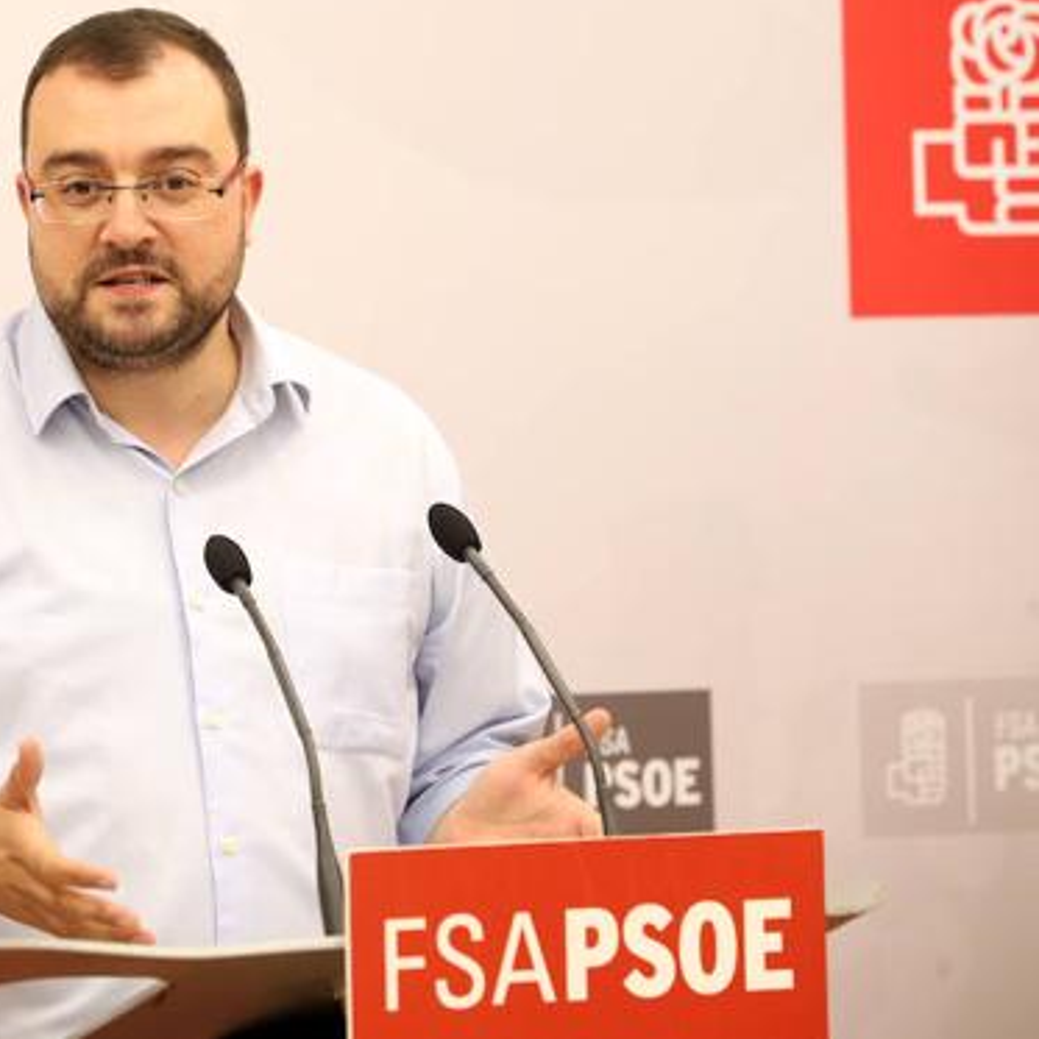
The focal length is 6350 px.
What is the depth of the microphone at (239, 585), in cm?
366.4
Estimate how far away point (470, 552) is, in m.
3.781
